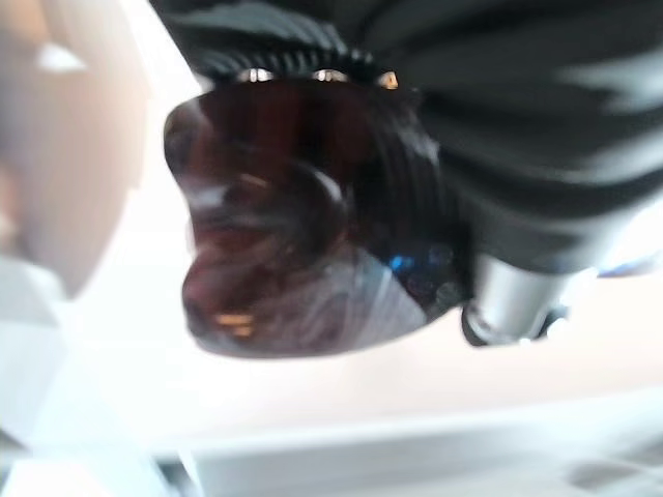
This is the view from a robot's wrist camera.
Point (238, 357) lies at roughly 3.6 inches from the camera.
From the viewpoint of this photo, point (44, 212) is 7.7 inches away.
Between point (218, 29) and point (462, 164), the distance is 2.3 inches.
Seen from the camera, of point (519, 329) and point (36, 118) the further one is point (36, 118).
In this image, the depth of point (462, 164) is roughly 2.6 inches.
